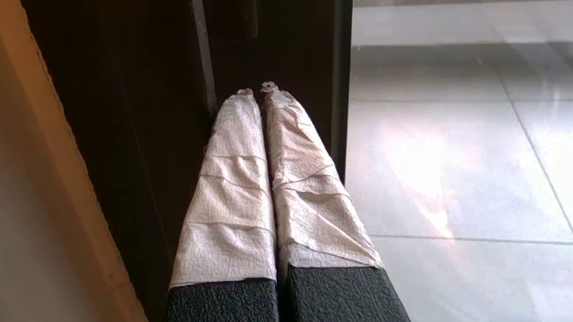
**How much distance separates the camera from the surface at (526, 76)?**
1.90 m.

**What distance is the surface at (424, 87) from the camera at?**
1.87 m.

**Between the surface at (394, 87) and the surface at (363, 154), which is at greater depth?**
The surface at (394, 87).

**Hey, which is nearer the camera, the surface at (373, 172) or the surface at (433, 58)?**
The surface at (373, 172).

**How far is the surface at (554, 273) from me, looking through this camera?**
1.34 m.

